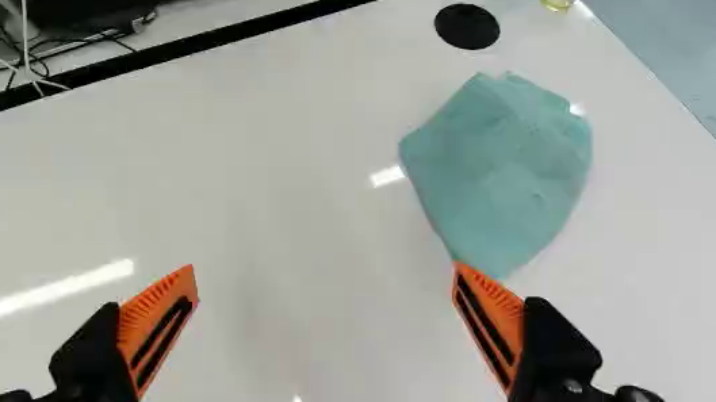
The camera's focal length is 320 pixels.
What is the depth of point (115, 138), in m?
0.381
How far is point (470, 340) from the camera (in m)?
0.295
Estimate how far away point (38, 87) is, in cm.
41.2
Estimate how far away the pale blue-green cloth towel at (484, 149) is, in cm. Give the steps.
True size ≈ 16.6 cm
Edges: (445, 105), (557, 232)
Size in pixels = sqrt((557 - 445)^2 + (232 - 105)^2) = 169 px
Depth = focal length * true size / size in pixels = 320 * 16.6 / 169 = 31.4 cm
